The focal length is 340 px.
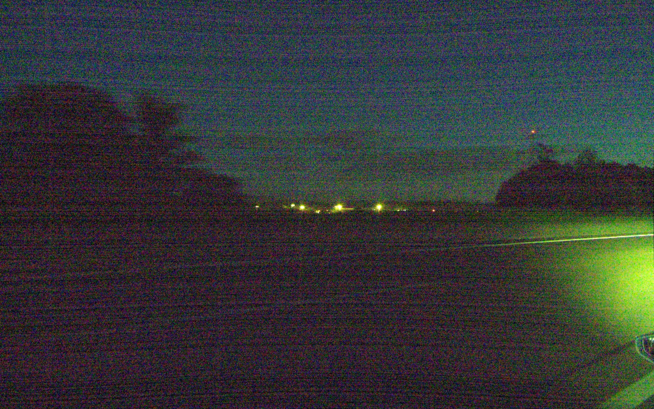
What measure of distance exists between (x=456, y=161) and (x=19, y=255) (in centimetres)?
4484

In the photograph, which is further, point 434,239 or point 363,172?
point 363,172

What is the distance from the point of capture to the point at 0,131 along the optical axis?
44.4 meters

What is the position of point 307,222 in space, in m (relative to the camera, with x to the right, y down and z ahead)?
(-0.72, 0.49, 10.75)

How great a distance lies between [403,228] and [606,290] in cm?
680

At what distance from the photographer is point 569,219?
62.7 ft

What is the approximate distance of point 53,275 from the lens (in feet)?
21.3

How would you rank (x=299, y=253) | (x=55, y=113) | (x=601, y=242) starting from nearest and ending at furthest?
(x=299, y=253), (x=601, y=242), (x=55, y=113)

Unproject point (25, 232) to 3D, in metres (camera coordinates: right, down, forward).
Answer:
(-6.48, 0.52, 7.14)

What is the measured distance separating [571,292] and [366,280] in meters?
3.72

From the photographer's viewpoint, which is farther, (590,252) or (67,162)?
(67,162)

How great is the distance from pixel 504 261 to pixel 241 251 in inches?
289

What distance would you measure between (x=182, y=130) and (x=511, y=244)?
155ft

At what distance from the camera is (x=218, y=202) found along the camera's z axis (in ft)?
129

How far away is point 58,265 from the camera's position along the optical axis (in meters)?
7.28

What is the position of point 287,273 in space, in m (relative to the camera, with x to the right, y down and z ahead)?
(-0.89, 1.37, 7.18)

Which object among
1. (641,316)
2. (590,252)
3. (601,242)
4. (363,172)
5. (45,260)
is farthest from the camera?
(363,172)

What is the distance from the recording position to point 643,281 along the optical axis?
7149mm

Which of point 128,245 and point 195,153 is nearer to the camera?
point 128,245

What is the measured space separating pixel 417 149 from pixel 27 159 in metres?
53.3

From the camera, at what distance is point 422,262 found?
8956 mm

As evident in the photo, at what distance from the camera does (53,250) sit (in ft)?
24.1

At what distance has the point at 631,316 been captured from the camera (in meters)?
4.77
